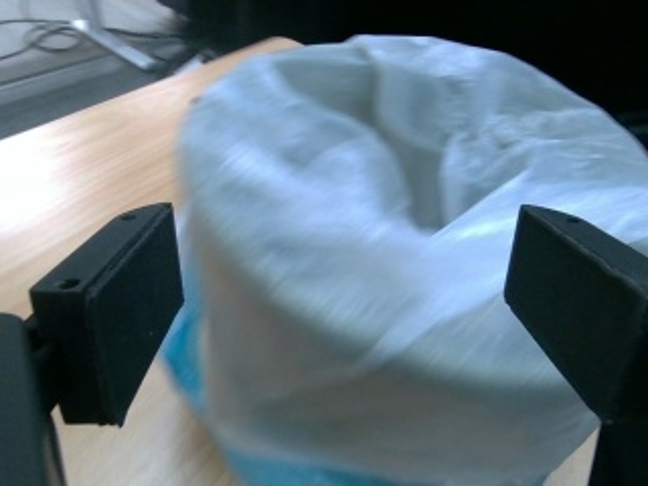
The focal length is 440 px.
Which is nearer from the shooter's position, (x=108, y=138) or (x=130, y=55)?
(x=108, y=138)

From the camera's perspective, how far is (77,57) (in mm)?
1758

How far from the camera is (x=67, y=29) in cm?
190.0

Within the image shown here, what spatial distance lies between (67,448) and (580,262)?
30.2 cm

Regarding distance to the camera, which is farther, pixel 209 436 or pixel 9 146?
pixel 9 146

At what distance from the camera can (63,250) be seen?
367 millimetres

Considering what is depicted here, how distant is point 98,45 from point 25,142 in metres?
1.706

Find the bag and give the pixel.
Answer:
(416,254)

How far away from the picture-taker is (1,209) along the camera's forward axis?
1.269ft

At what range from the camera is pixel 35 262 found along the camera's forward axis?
1.162 feet

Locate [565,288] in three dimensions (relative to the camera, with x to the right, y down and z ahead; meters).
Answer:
(0.047, 0.009, 0.085)

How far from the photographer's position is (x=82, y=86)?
5.353 feet

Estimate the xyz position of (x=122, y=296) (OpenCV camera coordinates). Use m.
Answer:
(-0.036, 0.010, 0.077)

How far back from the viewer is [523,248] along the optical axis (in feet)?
0.324

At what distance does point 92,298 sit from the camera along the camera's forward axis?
0.225 ft

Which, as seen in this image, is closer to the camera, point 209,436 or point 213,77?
point 209,436

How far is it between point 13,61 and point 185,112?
1620 mm

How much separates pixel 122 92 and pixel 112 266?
1.825m
